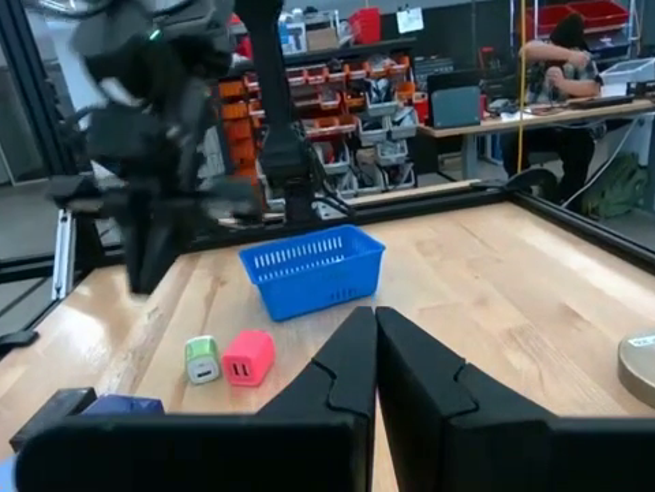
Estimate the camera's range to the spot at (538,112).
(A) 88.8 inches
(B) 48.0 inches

(A)

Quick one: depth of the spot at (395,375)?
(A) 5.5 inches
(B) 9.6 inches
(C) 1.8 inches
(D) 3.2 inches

(D)

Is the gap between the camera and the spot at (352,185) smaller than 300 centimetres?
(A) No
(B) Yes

(B)

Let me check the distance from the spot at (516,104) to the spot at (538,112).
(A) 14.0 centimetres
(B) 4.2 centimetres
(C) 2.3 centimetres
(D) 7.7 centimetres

(A)

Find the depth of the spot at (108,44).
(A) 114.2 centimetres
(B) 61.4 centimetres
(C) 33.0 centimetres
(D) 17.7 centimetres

(C)

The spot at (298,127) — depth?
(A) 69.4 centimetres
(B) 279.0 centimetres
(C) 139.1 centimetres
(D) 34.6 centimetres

(A)

